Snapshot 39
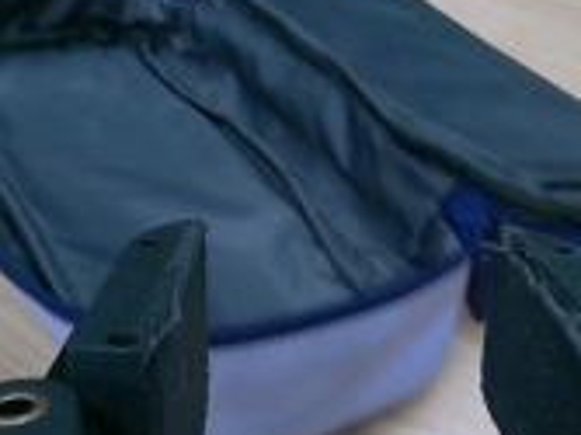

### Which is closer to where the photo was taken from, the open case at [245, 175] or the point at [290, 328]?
The point at [290, 328]

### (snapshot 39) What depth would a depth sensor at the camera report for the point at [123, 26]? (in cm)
32.5 centimeters

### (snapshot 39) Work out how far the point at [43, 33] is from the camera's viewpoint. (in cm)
31.8 centimeters

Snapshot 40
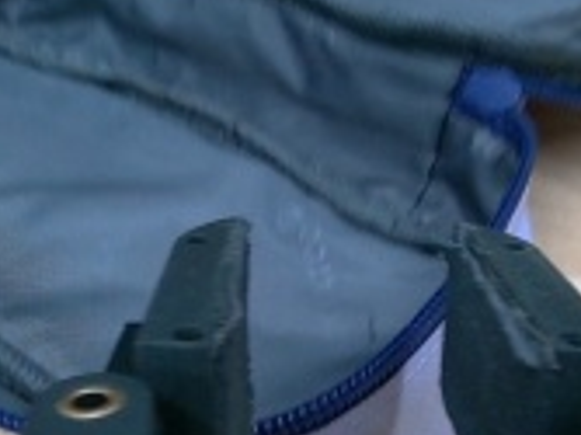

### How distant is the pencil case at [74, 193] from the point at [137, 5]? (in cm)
6.0 centimeters

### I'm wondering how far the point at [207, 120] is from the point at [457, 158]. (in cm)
7.1 centimeters

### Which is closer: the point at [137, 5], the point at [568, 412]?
The point at [568, 412]

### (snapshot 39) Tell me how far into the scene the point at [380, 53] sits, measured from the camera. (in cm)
28.0 centimeters

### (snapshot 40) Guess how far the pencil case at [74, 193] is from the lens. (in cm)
19.6 centimeters

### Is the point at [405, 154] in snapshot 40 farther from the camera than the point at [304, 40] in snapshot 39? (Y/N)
N

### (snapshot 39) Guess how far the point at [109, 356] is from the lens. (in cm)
7.4 centimeters

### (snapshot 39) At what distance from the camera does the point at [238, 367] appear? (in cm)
16.1 centimeters

